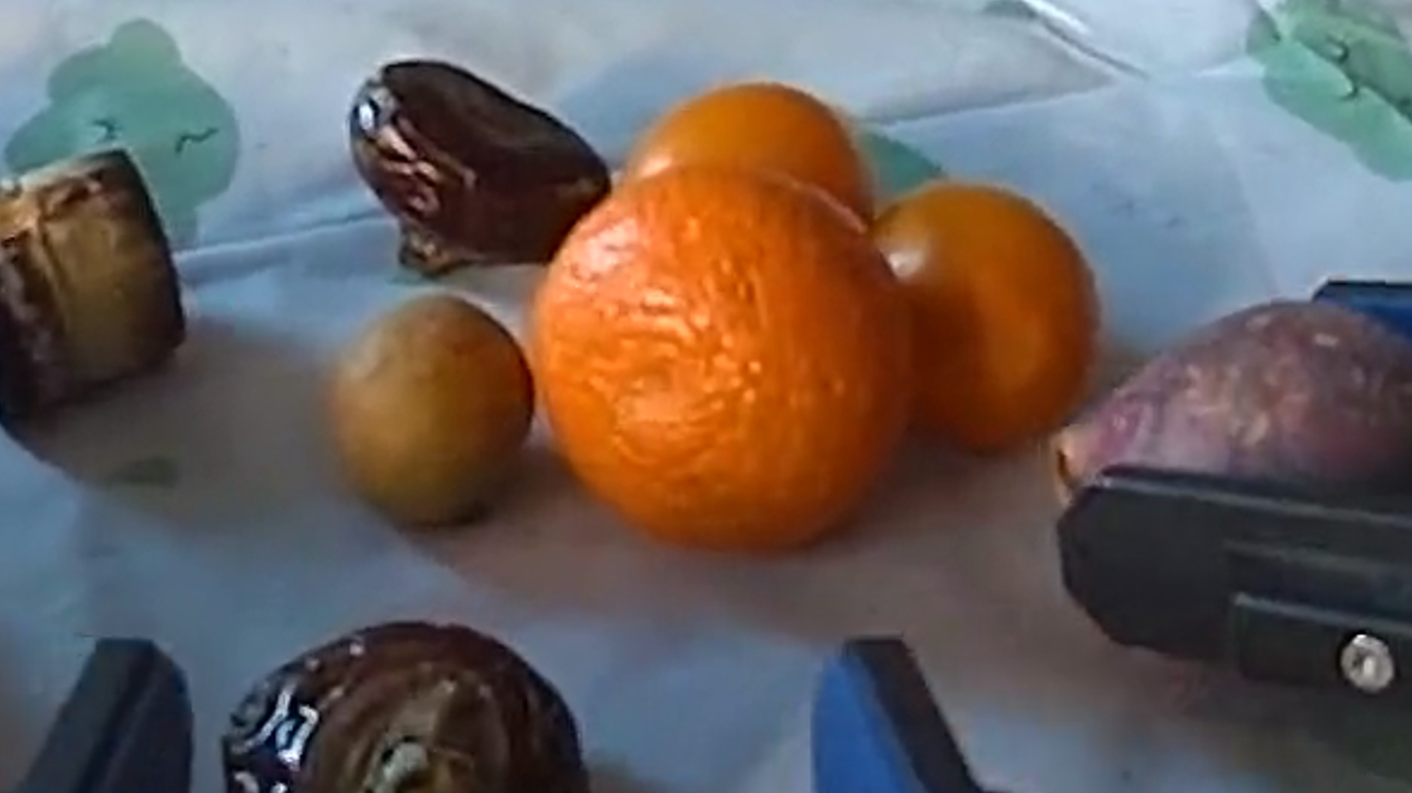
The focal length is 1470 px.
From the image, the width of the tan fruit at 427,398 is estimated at 25 mm.
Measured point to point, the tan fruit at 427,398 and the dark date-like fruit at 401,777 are 56 mm apart.
